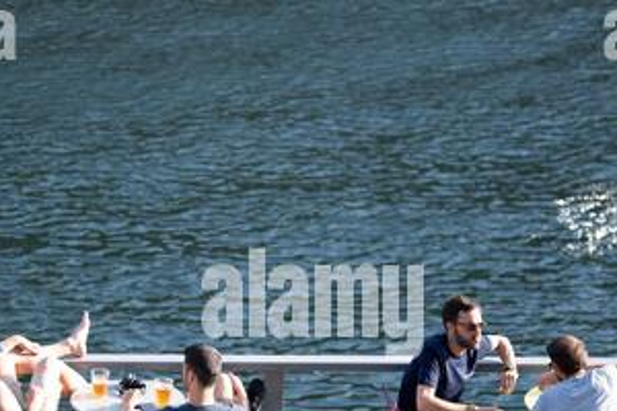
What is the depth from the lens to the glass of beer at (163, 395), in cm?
1086.3
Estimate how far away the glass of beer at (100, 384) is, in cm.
1087.5
